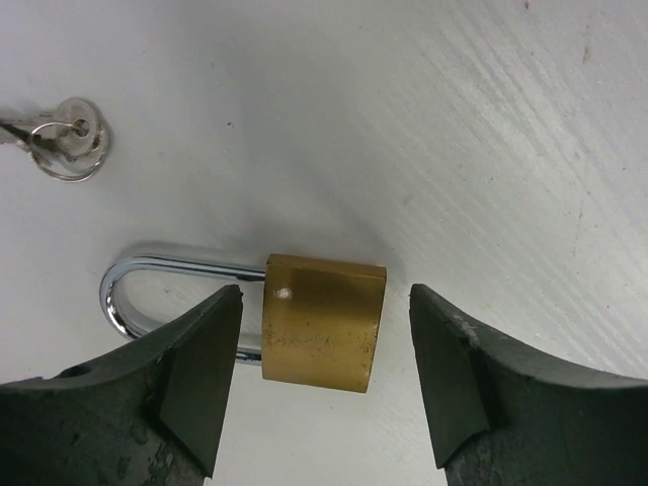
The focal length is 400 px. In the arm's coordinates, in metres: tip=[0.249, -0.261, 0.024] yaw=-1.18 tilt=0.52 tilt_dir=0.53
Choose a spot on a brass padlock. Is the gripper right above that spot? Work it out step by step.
Brass padlock: pixel (322, 304)
Where the gripper would land: (323, 293)
Offset right in the image ≈ 0.000 m
Offset up in the image ≈ -0.003 m
Image right, in the arm's axes = (cos(yaw), sin(yaw)) = (cos(-1.18), sin(-1.18)) = (0.381, -0.925)
Image up, in the arm's axes = (-sin(yaw), cos(yaw)) = (0.925, 0.381)
Move = offset right · image right + offset up · image up = 0.000 · (0.381, -0.925) + (-0.003) · (0.925, 0.381) = (-0.003, -0.001) m
Target = tip + move = (0.249, -0.261) + (-0.003, -0.001) = (0.246, -0.262) m
Length of the move = √((-0.003)² + (-0.001)²) = 0.003 m
Lined up (within 0.02 m)? 0.003 < 0.02, so yes
